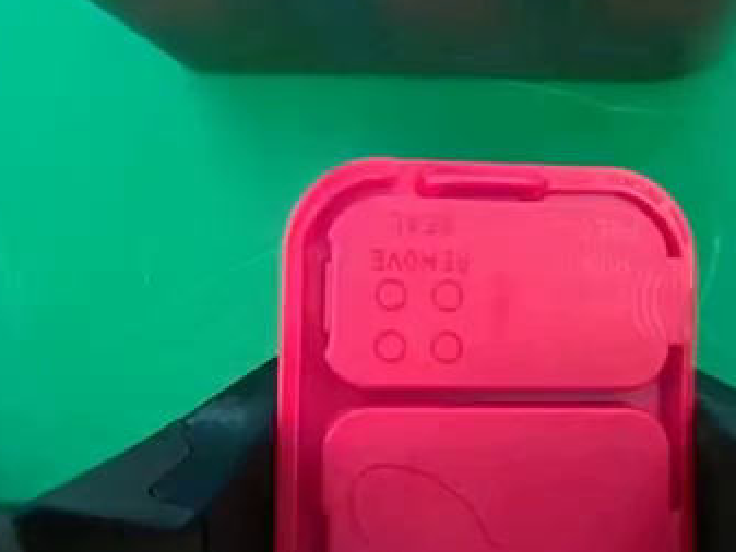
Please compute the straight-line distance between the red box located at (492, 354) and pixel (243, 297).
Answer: That's roughly 13.9cm.
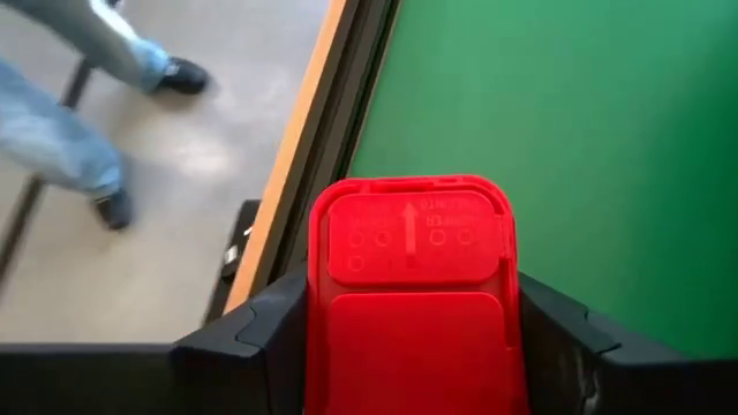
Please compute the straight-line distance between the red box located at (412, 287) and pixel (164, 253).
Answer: That's roughly 118.5cm.
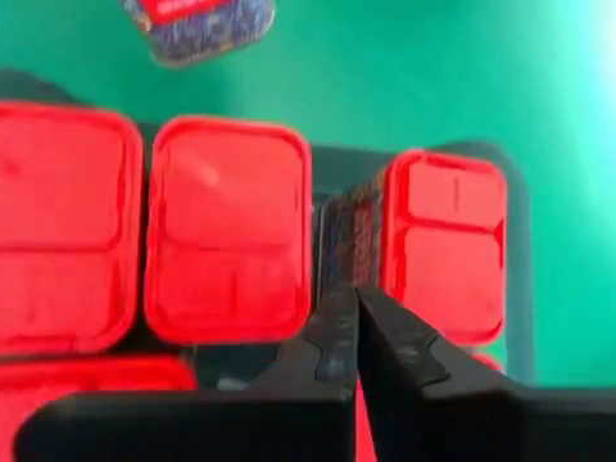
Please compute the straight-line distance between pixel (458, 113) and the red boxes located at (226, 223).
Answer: That's roughly 18.9cm.
